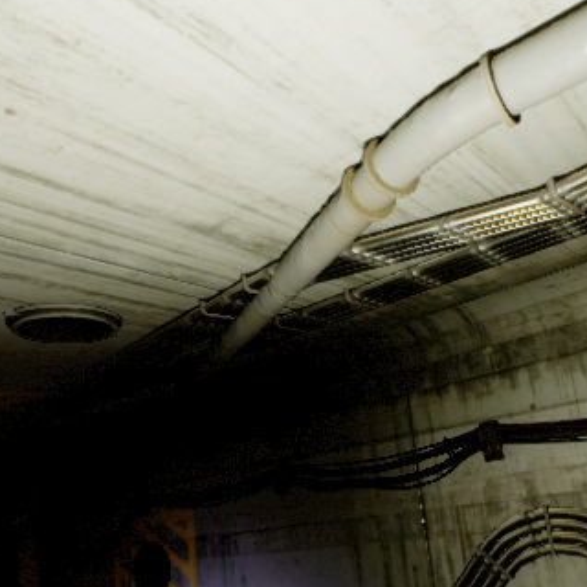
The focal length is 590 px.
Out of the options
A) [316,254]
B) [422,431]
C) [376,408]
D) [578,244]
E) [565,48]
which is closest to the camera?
[565,48]

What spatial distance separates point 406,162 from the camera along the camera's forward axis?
111 inches

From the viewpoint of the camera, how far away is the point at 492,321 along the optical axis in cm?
581

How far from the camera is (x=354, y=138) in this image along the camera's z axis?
3.08 m

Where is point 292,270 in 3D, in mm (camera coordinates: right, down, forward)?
(25, -138, 4045)

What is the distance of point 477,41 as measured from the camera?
2.47 meters

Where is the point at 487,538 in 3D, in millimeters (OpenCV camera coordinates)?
(1915, 2429, 5361)

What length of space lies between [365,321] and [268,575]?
147 inches

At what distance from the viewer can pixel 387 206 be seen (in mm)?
3222

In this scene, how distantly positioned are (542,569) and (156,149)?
189 inches

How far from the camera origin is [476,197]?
12.2 ft

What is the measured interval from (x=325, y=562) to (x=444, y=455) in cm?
210

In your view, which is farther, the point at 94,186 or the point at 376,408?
the point at 376,408

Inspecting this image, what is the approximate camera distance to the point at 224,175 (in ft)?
11.0

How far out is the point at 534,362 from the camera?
5473 mm

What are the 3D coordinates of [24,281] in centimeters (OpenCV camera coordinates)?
(-181, -5, 452)

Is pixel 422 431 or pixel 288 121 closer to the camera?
pixel 288 121

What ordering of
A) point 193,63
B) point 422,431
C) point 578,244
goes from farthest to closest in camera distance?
point 422,431 > point 578,244 > point 193,63

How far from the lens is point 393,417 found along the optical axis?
653cm

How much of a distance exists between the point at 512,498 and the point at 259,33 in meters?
4.75

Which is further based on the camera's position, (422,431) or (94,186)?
(422,431)

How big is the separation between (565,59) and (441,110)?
555 mm

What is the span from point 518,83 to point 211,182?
5.64ft
